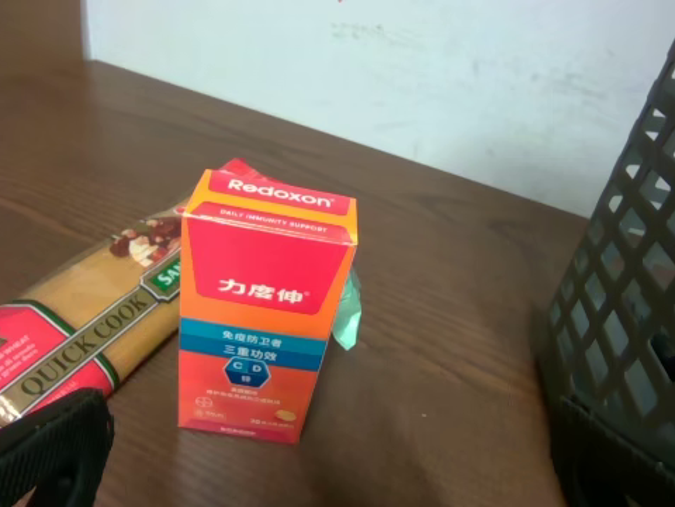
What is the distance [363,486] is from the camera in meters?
0.251

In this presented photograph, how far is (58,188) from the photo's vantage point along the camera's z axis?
40.8 cm

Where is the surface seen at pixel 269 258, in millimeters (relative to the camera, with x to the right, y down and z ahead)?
(-27, 2, 182)

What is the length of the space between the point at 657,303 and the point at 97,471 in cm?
23.7

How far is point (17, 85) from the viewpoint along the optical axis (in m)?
0.552

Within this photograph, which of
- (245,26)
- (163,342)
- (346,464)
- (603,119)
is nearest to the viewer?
(346,464)

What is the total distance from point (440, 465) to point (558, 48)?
46.2 cm

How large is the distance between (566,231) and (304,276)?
465 mm

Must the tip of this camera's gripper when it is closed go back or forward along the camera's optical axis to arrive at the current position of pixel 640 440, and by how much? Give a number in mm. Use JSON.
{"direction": "back", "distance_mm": 24}

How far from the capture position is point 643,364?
0.218 metres

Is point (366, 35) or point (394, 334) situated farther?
point (366, 35)

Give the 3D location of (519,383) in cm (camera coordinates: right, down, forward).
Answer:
(13.4, 9.6, 33.7)

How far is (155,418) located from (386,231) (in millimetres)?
282

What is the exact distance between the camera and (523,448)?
293 millimetres

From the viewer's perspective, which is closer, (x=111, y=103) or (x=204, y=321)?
(x=204, y=321)

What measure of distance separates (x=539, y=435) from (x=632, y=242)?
140mm

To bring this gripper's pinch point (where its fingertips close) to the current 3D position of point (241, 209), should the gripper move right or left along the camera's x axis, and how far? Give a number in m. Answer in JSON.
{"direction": "left", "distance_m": 0.035}

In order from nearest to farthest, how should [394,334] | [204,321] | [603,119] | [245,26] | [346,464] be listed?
[204,321]
[346,464]
[394,334]
[603,119]
[245,26]

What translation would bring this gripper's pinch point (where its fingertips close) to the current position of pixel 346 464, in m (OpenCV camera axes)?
(0.007, 0.086, 0.164)

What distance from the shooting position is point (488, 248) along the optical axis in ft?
1.573

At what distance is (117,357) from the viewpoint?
10.11 inches

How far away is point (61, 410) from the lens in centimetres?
8.0

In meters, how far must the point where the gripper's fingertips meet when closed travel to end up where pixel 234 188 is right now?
0.120

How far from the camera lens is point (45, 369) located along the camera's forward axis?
0.756ft

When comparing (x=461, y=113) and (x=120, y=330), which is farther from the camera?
(x=461, y=113)

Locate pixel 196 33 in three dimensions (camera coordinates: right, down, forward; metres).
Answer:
(-0.192, -0.298, 0.613)

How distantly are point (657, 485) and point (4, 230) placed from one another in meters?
0.420
